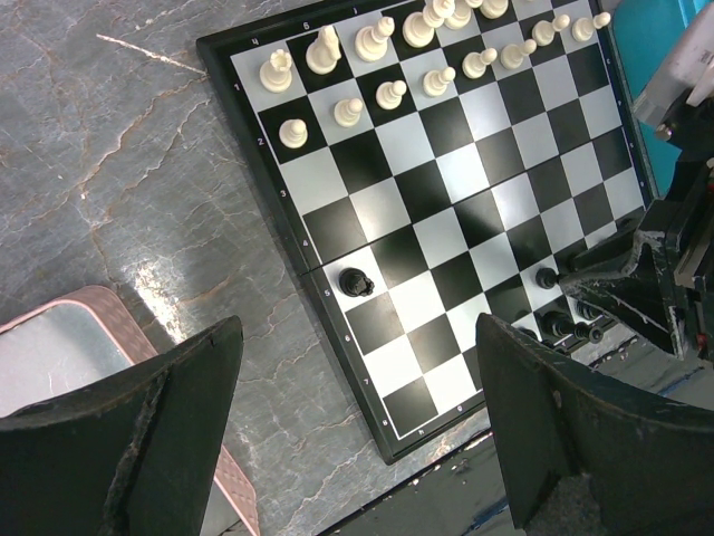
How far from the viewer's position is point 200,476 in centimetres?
11.1

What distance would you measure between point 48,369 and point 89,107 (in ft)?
0.472

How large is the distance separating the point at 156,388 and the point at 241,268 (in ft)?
0.601

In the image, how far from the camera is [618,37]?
338 mm

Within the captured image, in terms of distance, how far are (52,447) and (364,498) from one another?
0.930 ft

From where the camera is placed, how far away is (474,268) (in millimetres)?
297

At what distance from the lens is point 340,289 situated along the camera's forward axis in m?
0.270

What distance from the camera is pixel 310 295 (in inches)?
10.45

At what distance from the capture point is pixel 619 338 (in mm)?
365

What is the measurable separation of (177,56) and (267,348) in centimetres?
17.9

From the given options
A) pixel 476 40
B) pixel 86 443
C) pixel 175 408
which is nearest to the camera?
pixel 86 443

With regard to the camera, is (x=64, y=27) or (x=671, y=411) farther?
(x=64, y=27)

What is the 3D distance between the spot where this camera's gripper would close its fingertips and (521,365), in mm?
59

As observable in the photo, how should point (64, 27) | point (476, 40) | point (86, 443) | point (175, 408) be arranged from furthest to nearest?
point (476, 40), point (64, 27), point (175, 408), point (86, 443)

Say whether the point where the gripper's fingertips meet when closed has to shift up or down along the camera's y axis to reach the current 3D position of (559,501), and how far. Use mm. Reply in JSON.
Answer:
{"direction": "down", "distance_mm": 27}

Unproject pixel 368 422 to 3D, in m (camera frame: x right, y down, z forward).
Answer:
(0.003, 0.100, 0.284)

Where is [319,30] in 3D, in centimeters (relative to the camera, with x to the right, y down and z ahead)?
(-2.6, -13.9, 25.3)

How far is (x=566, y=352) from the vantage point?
32.7 cm

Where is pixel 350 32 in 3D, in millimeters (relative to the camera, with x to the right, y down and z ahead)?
(-8, -140, 259)

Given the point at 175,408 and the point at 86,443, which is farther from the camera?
the point at 175,408

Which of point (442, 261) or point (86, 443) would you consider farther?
point (442, 261)

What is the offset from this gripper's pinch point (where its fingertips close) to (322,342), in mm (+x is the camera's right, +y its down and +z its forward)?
(-24, 28, 137)

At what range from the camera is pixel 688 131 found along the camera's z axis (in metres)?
0.147

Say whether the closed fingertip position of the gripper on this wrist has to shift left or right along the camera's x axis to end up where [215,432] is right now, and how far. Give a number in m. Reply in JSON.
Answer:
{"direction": "left", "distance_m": 0.039}

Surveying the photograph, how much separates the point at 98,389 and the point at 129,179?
192 millimetres

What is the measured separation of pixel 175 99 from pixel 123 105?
0.028 meters

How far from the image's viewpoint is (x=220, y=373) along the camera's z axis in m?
0.126
